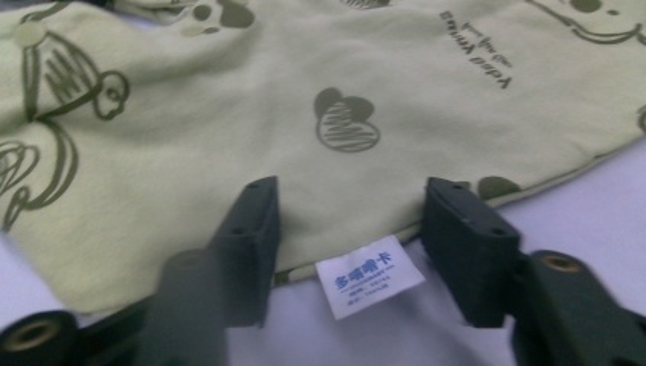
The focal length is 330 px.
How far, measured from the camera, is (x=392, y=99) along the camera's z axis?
0.373 feet

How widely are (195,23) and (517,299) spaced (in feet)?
0.522

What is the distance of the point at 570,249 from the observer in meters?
0.104

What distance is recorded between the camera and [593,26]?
6.07 inches

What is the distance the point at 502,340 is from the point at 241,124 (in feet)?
0.320

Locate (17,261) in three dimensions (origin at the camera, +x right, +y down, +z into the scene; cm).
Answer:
(-8.5, 2.2, 9.2)

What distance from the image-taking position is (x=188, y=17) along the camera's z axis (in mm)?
155

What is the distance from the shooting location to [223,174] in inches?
3.98

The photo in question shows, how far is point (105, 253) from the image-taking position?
0.091 meters

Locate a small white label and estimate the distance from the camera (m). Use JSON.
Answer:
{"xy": [369, 282], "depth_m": 0.081}

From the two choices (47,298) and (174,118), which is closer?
(47,298)

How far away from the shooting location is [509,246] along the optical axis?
6.6 cm

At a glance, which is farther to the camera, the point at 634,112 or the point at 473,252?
the point at 634,112

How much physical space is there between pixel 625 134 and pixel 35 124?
21.3 centimetres

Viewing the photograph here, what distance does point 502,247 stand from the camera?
66mm

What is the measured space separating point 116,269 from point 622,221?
0.157 meters

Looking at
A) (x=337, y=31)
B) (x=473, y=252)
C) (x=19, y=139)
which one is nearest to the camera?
(x=473, y=252)

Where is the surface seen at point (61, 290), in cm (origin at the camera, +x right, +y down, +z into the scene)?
(-6.9, 2.9, 8.7)
